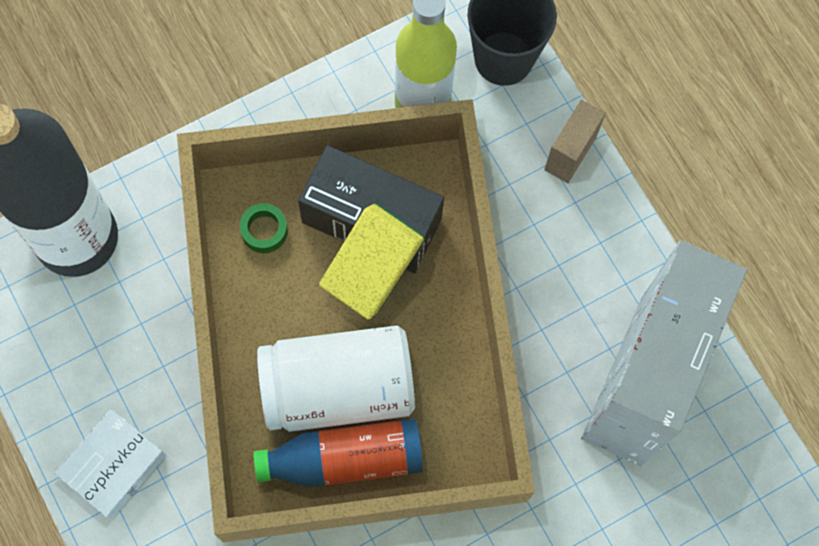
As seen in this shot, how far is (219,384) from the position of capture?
1.397 metres

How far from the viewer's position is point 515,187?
4.859 feet

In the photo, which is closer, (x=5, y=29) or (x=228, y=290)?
(x=228, y=290)

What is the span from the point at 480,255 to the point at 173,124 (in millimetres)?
1168

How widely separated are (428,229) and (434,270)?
7.5 centimetres

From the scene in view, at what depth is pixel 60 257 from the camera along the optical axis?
4.523 feet

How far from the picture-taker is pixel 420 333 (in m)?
1.432

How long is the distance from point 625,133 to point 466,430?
1.170 m

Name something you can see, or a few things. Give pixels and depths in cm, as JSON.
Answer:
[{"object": "jar", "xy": [336, 379], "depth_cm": 132.8}, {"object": "box", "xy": [665, 354], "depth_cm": 122.9}]

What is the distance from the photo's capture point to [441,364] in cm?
142.3

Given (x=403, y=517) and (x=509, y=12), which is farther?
(x=509, y=12)

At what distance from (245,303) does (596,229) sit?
372 millimetres

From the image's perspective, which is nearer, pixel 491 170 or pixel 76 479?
pixel 76 479

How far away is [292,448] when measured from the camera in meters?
1.351

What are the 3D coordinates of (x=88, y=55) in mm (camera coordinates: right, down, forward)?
(-565, -382, 2479)

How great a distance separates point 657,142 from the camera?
2453mm

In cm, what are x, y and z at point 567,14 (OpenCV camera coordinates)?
(28.3, -46.3, 251.9)

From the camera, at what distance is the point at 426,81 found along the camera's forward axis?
1.381 meters
